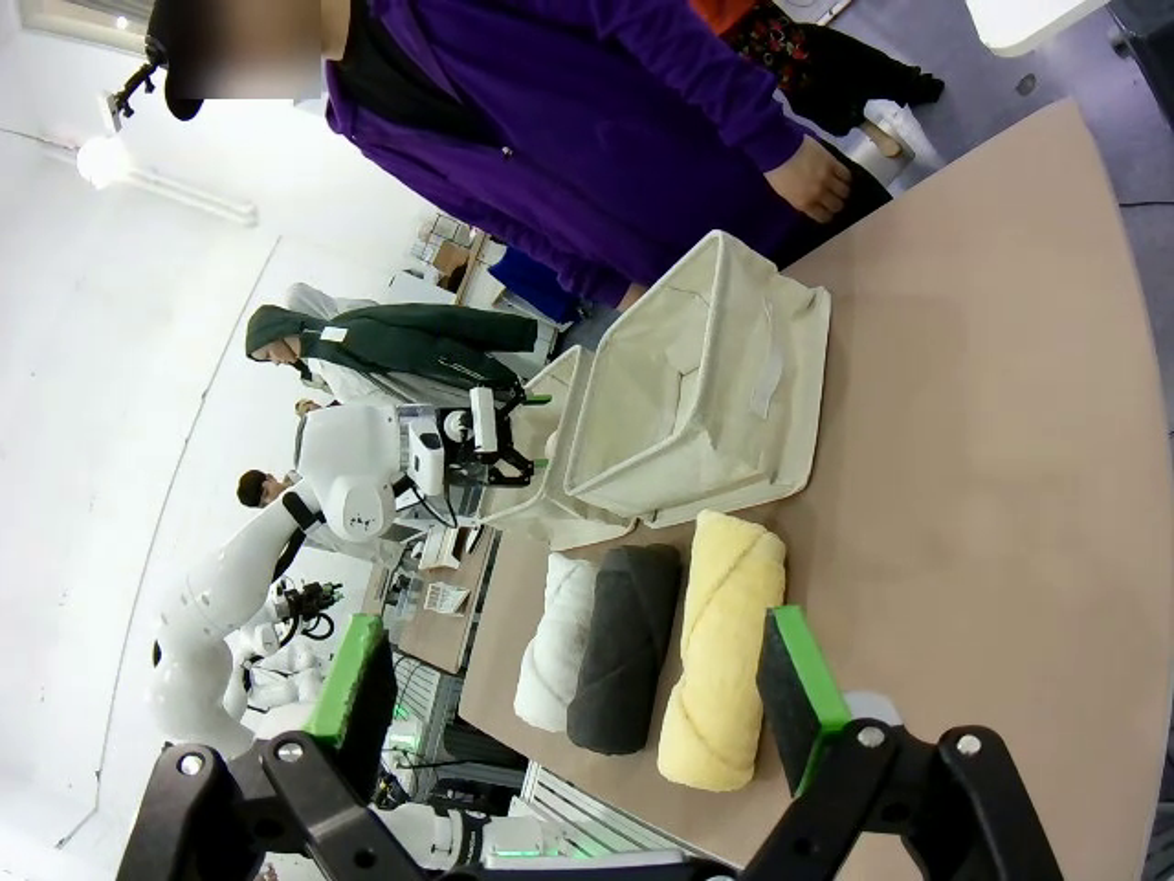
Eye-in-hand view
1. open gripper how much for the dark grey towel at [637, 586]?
The dark grey towel at [637, 586] measures 80 mm across.
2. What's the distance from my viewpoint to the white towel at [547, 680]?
Along the camera's viewing axis, the white towel at [547, 680] is 743 mm out.
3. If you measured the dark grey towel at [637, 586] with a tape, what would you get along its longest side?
The estimated length of the dark grey towel at [637, 586] is 211 mm.
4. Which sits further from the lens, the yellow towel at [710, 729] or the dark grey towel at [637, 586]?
Of the dark grey towel at [637, 586] and the yellow towel at [710, 729], the one sitting further away is the dark grey towel.
